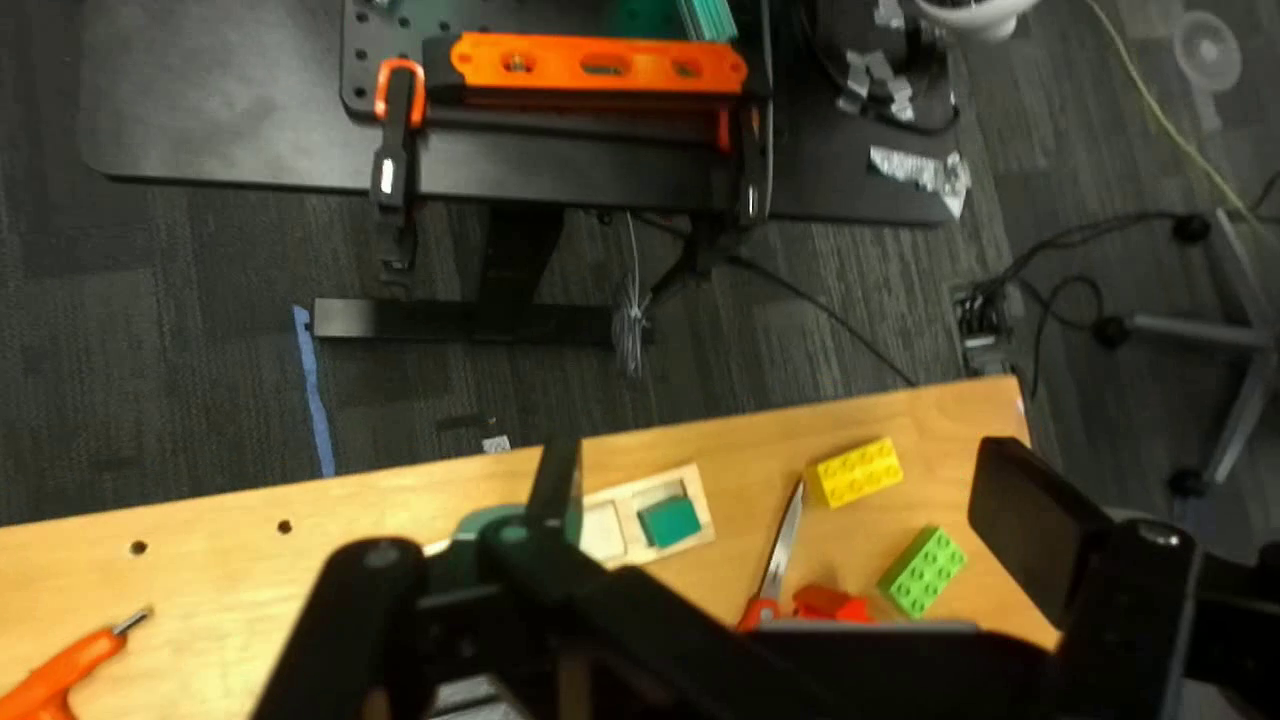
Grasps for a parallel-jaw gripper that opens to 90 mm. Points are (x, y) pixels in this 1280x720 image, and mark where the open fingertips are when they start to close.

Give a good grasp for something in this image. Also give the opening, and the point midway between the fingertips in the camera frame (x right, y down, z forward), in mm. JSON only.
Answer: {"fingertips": [[841, 436], [862, 505]], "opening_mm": 54, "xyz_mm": [153, 79, 538]}

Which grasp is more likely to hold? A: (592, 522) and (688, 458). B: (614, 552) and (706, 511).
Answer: B

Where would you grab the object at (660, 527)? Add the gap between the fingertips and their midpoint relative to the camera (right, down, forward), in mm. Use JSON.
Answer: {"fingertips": [[648, 488], [678, 567]], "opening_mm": 58, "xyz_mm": [14, 113, 502]}

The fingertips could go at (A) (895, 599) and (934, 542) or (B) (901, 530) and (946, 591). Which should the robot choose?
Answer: B

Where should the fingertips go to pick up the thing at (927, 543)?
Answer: [[888, 537], [940, 603]]

